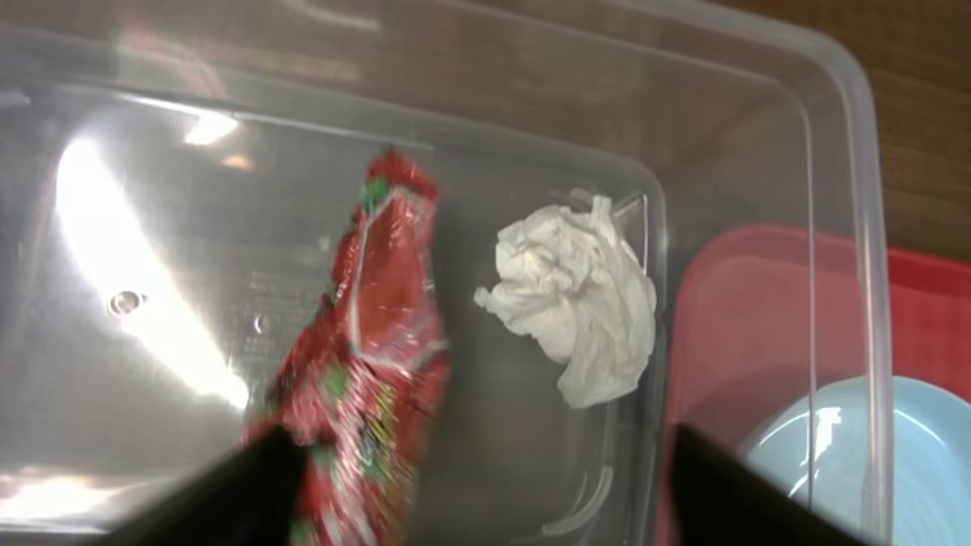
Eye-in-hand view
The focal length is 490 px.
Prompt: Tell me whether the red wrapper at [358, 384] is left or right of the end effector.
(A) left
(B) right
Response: A

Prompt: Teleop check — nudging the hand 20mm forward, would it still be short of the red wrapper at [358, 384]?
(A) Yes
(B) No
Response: A

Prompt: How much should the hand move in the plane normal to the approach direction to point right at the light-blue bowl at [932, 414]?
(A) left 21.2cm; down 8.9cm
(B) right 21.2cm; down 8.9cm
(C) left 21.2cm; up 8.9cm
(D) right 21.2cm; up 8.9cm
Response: B

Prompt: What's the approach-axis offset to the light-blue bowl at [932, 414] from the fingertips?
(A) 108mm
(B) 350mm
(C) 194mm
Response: A

